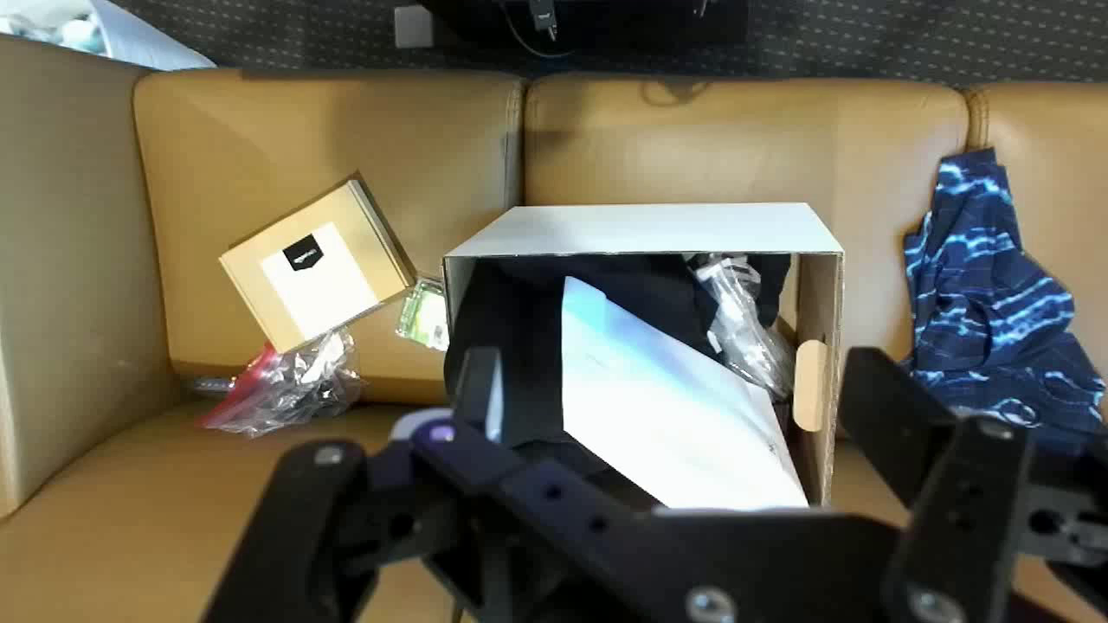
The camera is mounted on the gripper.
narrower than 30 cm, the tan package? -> Yes.
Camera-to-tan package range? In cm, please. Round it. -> About 89 cm.
